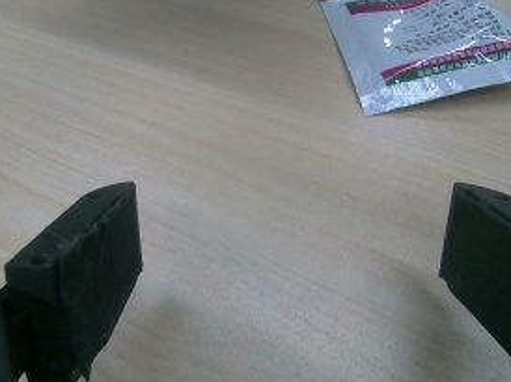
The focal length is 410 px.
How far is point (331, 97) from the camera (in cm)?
15.5
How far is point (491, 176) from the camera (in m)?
0.131
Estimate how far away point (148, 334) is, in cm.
10.4
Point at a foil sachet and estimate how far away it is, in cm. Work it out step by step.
Position in the image: (433, 40)
Endpoints: (342, 56), (509, 17)
Size in pixels = √((509 - 342)² + (56 - 17)²) = 171 px
True size ≈ 6.5 cm
Depth = focal length · true size / size in pixels = 410 · 6.5 / 171 = 15.6 cm
